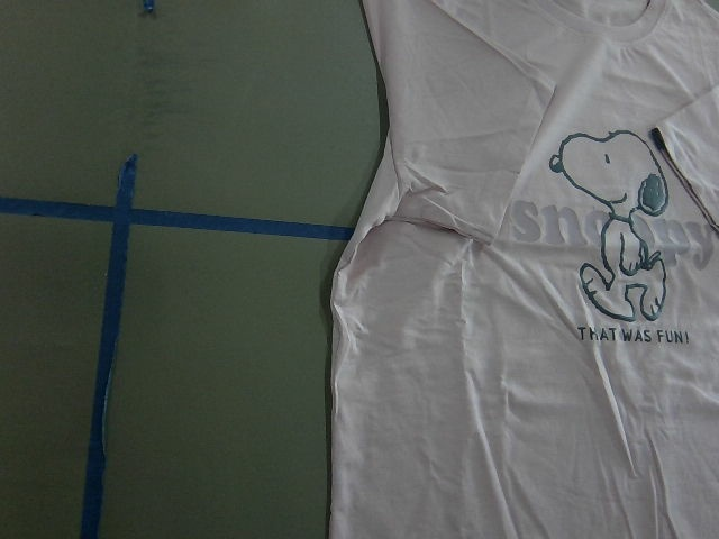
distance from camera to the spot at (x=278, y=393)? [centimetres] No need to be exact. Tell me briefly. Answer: Roughly 33 cm from the viewpoint.
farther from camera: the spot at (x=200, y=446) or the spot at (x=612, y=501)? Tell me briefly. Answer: The spot at (x=612, y=501).
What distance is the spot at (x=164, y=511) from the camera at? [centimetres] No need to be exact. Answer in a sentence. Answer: It's about 30 cm away.
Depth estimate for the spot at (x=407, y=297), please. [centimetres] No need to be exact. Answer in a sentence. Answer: I'd say 37 cm.
